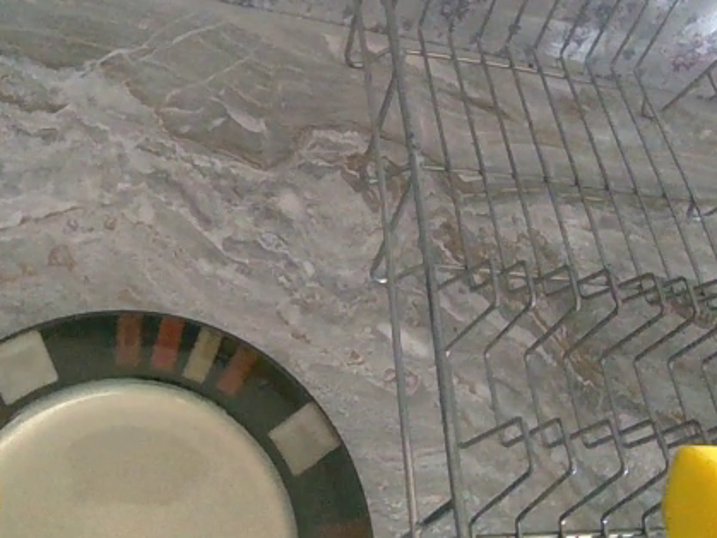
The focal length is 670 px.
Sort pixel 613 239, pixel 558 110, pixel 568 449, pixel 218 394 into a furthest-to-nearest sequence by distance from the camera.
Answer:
pixel 558 110, pixel 613 239, pixel 568 449, pixel 218 394

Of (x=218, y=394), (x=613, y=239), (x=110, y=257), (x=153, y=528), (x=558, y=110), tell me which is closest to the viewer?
(x=153, y=528)

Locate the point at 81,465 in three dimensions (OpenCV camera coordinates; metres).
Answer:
(-0.128, 0.090, 0.306)

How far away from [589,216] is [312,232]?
8.50 inches

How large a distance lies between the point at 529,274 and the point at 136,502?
0.278 meters

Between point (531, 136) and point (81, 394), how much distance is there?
1.252 feet

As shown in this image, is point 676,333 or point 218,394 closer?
point 218,394

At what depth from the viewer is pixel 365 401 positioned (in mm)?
378

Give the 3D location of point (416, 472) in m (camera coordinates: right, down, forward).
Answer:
(0.031, 0.109, 0.370)

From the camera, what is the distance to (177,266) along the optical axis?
14.99 inches

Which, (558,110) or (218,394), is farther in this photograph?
(558,110)

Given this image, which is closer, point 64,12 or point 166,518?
point 166,518

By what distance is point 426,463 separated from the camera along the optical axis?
0.373m

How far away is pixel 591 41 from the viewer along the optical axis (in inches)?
23.18

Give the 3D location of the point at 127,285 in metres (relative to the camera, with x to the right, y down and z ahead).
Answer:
(-0.128, 0.009, 0.365)

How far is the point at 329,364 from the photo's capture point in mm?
382

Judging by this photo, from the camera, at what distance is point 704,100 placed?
0.635 metres

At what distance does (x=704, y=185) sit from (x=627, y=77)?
123mm

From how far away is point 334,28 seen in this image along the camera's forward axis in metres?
0.523

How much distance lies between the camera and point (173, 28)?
46.9cm

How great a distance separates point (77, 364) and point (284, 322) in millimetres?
116

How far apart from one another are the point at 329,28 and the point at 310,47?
30mm

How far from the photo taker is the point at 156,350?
1.091ft
